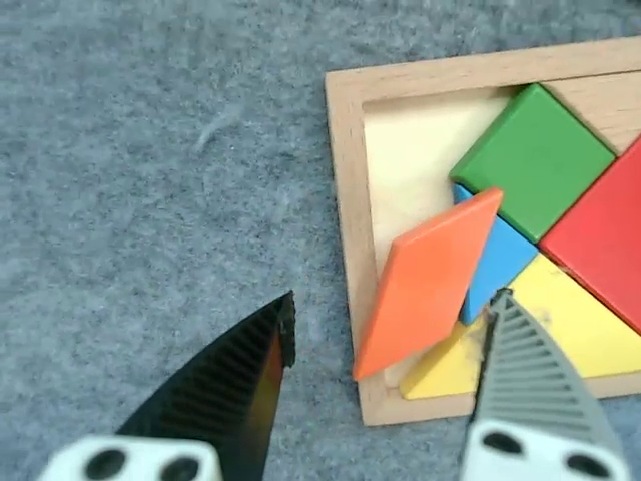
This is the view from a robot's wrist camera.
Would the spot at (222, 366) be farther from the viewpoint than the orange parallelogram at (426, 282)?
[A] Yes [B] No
[B] No

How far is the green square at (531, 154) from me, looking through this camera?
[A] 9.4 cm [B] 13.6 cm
[B] 13.6 cm

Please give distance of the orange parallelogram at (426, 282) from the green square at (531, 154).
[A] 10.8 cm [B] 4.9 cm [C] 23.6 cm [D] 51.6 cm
[B] 4.9 cm

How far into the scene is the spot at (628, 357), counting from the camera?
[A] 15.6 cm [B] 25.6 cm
[A] 15.6 cm

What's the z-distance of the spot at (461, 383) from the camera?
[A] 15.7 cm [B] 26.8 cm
[A] 15.7 cm

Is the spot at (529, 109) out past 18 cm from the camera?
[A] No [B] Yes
[A] No

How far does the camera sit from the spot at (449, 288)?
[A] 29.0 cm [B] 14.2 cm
[B] 14.2 cm

